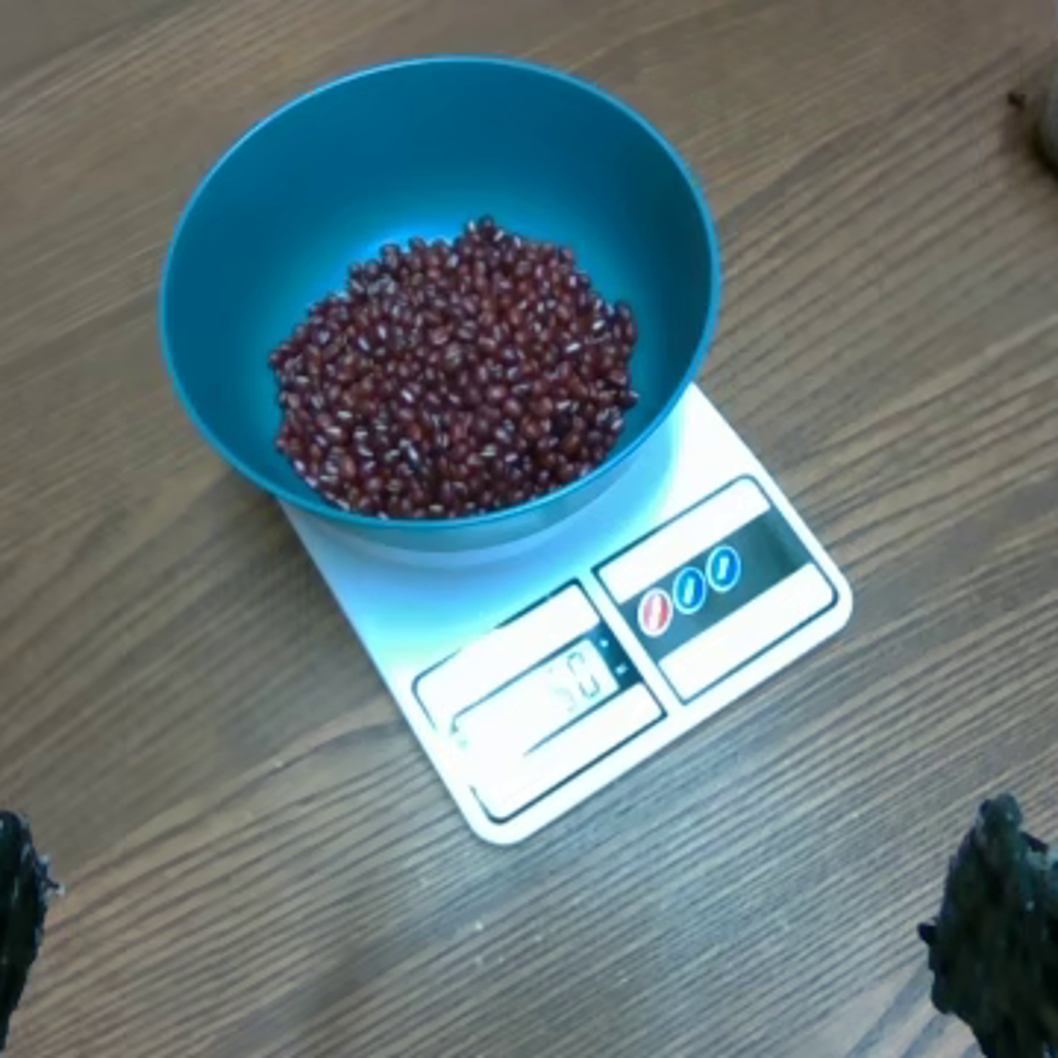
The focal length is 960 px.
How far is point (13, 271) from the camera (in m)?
0.425
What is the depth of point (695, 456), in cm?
34.4
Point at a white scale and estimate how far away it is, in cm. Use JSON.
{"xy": [565, 645], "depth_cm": 32.4}
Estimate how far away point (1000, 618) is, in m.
0.337
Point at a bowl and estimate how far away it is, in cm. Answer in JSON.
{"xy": [439, 142], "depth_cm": 33.8}
